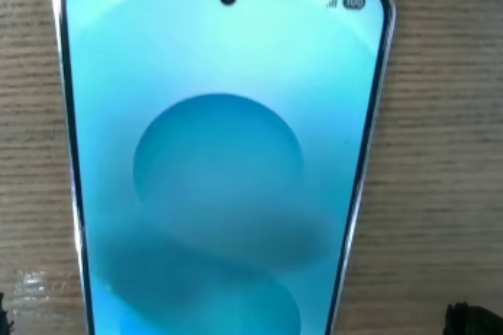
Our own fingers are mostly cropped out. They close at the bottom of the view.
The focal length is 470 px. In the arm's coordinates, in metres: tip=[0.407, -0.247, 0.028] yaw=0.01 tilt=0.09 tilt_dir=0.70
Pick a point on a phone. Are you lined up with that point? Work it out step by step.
Phone: at (222, 60)
Where the gripper would land: (225, 241)
Offset right in the picture ≈ -0.002 m
Offset up in the picture ≈ 0.049 m
Picture right, in the arm's axes = (cos(yaw), sin(yaw)) = (cos(0.01), sin(0.01)) = (1.000, 0.010)
Picture up, in the arm's axes = (-sin(yaw), cos(yaw)) = (-0.010, 1.000)
Move = offset right × picture right + offset up × picture up = -0.002 × (1.000, 0.010) + 0.049 × (-0.010, 1.000) = (-0.002, 0.049) m
Goal = tip + move = (0.407, -0.247) + (-0.002, 0.049) = (0.405, -0.198) m
Distance to move = √((-0.002)² + 0.049²) = 0.049 m
Lined up (within 0.02 m)? 0.049 ≥ 0.02, so no
